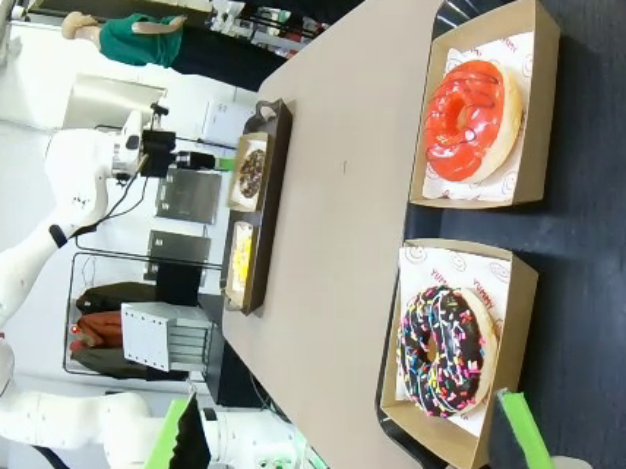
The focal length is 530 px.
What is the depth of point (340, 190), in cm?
66.3
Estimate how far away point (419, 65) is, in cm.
51.7
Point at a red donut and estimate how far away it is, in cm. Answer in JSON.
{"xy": [474, 108], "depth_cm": 37.1}
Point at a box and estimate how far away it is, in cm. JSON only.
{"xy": [517, 181], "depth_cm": 32.3}
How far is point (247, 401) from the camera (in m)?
1.848
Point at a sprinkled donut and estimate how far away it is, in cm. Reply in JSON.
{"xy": [445, 335], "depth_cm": 35.5}
